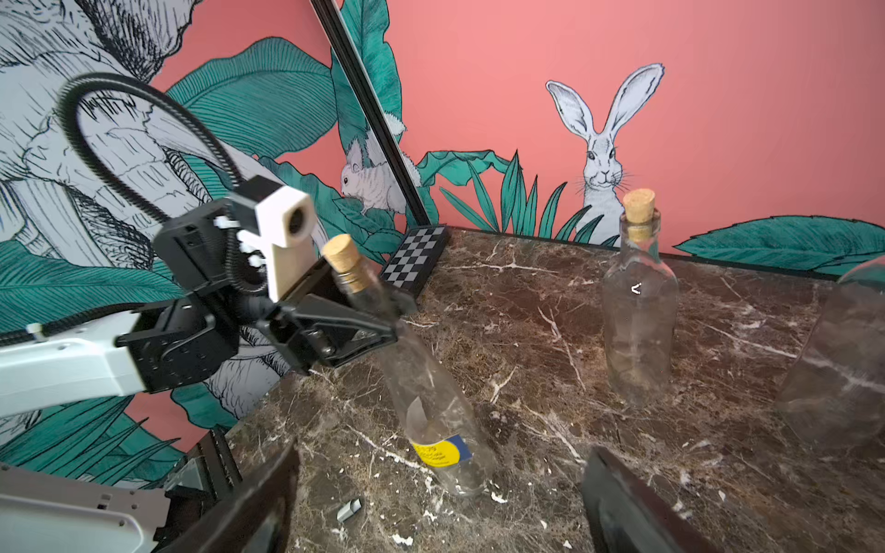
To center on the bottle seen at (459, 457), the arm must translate right.
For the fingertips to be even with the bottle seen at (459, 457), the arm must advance 6.4 inches.
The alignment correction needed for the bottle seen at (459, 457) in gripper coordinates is 0.8 inches right and 8.7 inches down.
